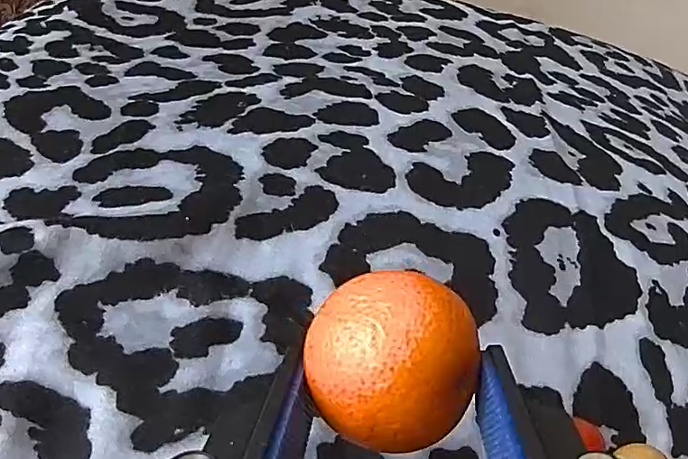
The distance from the camera to the leopard-print bedspread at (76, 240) is 17.3 cm.
The orange at (392, 342) is roughly 3.6 cm across.
The range from the camera to the orange at (392, 342) is 10.4 cm.
